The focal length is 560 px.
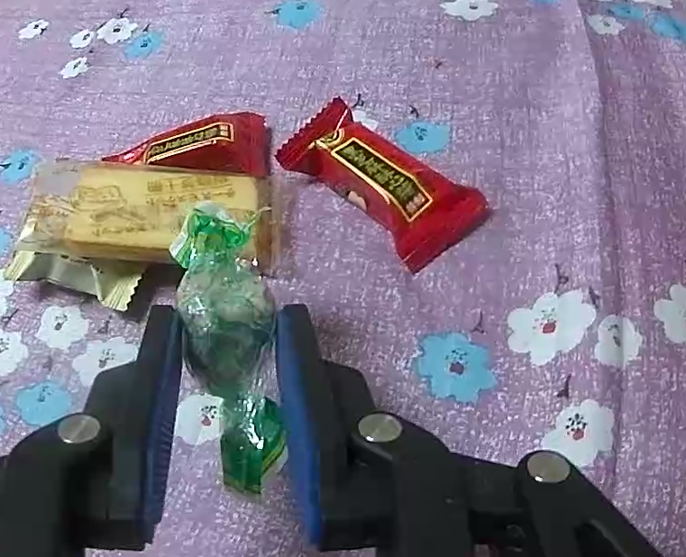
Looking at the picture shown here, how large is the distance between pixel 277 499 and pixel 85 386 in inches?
2.87

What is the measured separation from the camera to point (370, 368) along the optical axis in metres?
0.159

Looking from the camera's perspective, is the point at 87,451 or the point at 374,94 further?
the point at 374,94

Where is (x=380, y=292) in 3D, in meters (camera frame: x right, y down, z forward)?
(0.012, 0.004, 0.172)

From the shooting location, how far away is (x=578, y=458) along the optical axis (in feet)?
0.439

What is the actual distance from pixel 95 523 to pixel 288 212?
0.139 m

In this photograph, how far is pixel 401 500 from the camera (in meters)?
0.073

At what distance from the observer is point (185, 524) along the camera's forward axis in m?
0.138

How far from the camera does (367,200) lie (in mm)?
183

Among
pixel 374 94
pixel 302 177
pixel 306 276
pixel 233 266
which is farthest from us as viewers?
pixel 374 94

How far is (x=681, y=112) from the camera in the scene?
7.46 inches

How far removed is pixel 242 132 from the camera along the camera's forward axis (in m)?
0.200

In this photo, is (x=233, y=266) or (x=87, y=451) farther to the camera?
(x=233, y=266)

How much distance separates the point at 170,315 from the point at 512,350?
9.6 cm

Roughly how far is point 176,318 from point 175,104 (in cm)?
15.4

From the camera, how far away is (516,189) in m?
0.184

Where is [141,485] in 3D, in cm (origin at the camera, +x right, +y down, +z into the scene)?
(-2.7, 3.1, 7.2)

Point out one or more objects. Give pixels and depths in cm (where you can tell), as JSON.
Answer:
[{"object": "clear biscuit packet", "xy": [152, 216]}, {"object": "pale gold wrapper", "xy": [77, 269], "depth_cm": 17.2}, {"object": "red packet", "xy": [201, 143], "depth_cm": 19.0}, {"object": "green-wrapped candy", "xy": [228, 319], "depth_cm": 11.8}]
